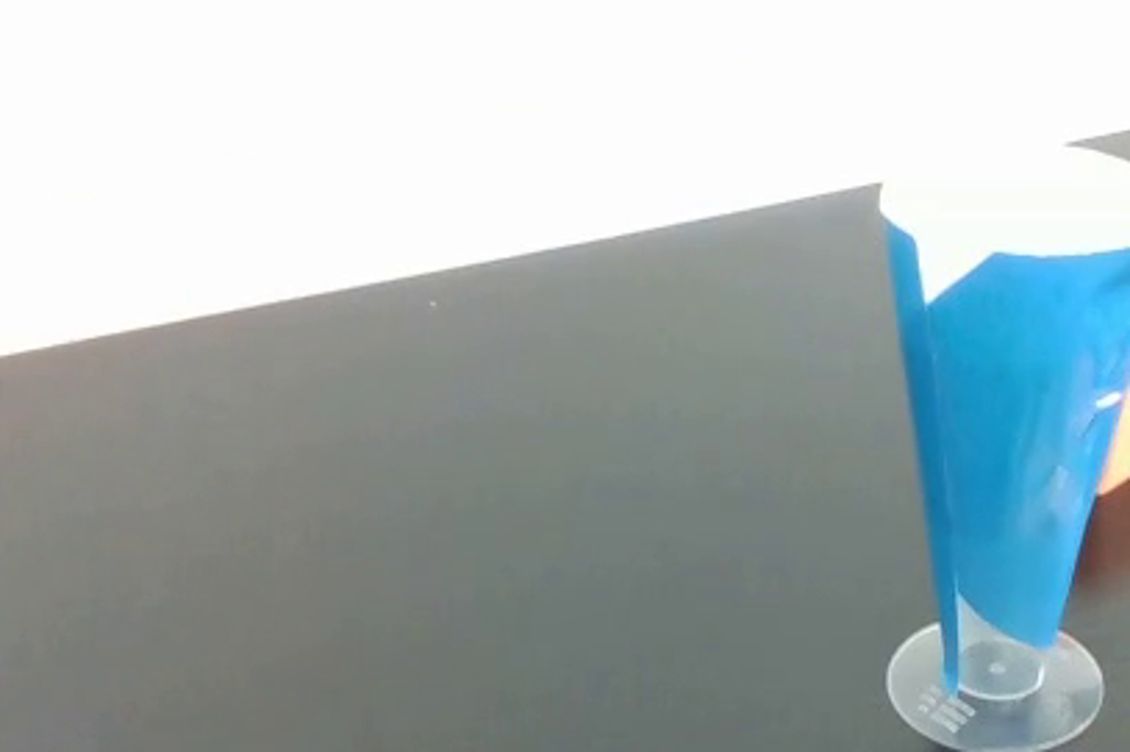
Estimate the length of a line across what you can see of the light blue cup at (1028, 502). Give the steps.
Physical span ≈ 13.5 cm
Endpoints: (1023, 154), (1033, 751)
Apparent span = √((1033 − 1023)² + (751 − 154)²) = 597 px
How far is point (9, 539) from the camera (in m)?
0.468
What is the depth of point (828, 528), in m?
0.473
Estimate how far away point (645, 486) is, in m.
0.492
